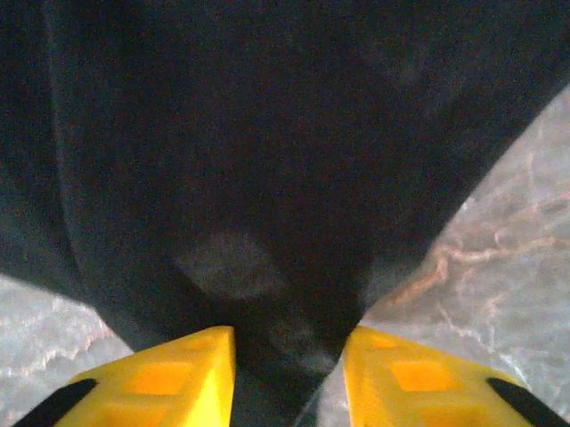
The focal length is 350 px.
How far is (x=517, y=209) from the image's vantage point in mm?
79

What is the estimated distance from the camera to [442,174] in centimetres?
7.7

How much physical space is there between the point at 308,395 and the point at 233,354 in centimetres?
3.8

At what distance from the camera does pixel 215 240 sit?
9.4 cm

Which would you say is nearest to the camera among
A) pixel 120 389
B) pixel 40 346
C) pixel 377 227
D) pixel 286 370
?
pixel 120 389

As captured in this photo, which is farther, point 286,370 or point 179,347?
point 286,370

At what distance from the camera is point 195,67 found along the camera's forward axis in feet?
0.255

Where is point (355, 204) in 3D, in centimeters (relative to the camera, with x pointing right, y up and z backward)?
(1.6, 0.2, -8.3)

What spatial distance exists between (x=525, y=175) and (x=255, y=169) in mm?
61

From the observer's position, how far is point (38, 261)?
110 millimetres

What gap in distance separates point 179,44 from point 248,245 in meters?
0.051

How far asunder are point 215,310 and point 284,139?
56 millimetres

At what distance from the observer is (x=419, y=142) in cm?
7.5

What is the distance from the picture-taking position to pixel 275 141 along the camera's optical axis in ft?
0.264

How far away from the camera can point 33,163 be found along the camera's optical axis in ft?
0.316

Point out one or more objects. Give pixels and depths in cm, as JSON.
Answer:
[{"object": "black t-shirt", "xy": [267, 133], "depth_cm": 8.0}]

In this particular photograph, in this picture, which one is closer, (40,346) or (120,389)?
(120,389)

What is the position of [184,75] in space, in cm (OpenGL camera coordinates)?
(-2.4, 3.1, -7.9)
